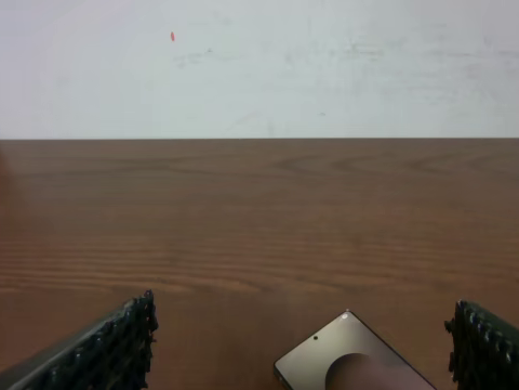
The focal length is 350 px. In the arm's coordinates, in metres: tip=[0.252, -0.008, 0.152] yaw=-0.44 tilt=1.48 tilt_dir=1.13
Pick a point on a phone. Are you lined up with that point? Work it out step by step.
Phone: at (343, 359)
Going straight down, the gripper lands: below the image
Offset right in the image ≈ 0.025 m
Offset up in the image ≈ 0.091 m
Image right, in the arm's axes = (cos(yaw), sin(yaw)) = (cos(-0.44), sin(-0.44)) = (0.905, -0.426)
Image up, in the arm's axes = (-sin(yaw), cos(yaw)) = (0.426, 0.905)
Move = offset right · image right + offset up · image up = 0.025 · (0.905, -0.426) + 0.091 · (0.426, 0.905) = (0.061, 0.072) m
Target = tip + move = (0.252, -0.008) + (0.061, 0.072) = (0.313, 0.064) m
Length of the move = √(0.061² + 0.072²) = 0.094 m
Lined up (within 0.02 m)? 0.094 ≥ 0.02, so no
